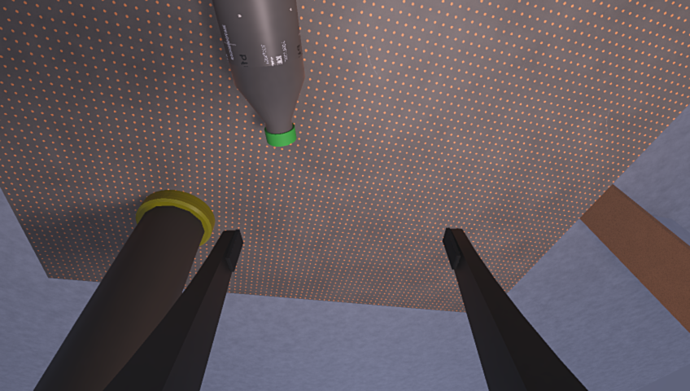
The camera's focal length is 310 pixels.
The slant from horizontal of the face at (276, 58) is 24°.
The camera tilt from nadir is 39°.
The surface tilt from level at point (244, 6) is 5°.
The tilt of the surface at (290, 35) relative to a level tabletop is 55°.
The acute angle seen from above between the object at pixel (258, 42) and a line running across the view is 88°.
